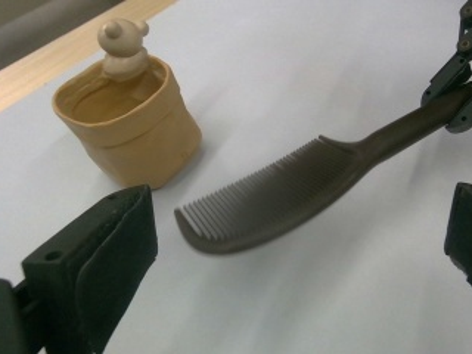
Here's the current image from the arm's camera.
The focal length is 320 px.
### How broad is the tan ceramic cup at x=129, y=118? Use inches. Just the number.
2.9

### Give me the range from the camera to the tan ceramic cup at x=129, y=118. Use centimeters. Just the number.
19.3

